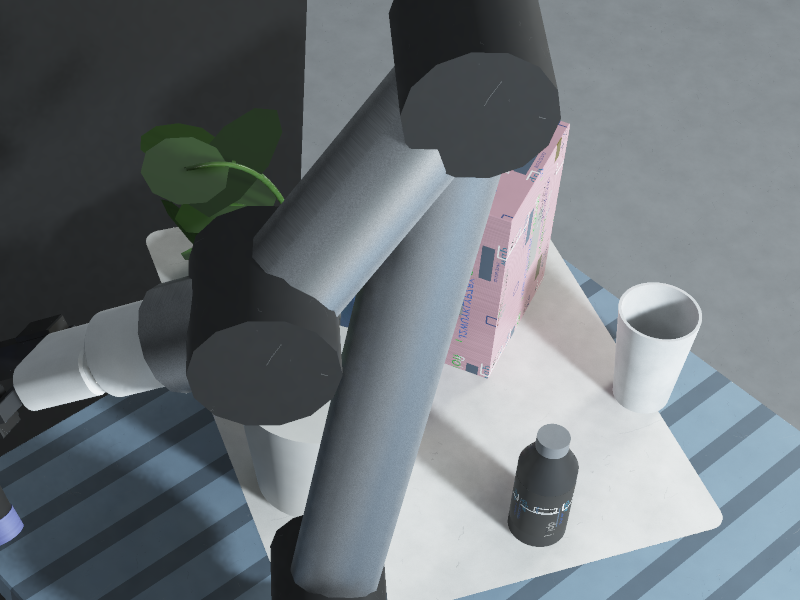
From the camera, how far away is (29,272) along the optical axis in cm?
194.7

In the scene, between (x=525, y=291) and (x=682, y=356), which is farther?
(x=525, y=291)

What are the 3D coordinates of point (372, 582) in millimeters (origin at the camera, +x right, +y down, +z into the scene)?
(-21, 219, 1338)

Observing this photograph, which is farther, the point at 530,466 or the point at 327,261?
the point at 530,466

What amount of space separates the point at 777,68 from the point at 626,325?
1956 mm

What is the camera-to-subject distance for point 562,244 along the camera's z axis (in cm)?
302.9

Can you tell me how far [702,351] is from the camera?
9.393 feet

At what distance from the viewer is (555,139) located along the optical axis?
1.668 meters

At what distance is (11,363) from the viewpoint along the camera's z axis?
119.6 cm

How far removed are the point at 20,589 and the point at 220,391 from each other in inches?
22.04

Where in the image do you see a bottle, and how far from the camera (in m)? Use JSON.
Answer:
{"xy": [543, 488], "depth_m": 1.522}

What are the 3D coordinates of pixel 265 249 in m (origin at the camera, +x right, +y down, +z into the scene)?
(-0.080, -0.030, 1.030)

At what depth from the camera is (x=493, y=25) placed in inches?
38.45

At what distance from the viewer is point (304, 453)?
1492mm

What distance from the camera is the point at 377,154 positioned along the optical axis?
1006 millimetres

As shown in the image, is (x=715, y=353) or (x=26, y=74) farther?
(x=715, y=353)

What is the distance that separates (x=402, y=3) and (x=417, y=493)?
68.9 centimetres

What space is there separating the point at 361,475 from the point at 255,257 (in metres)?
0.257
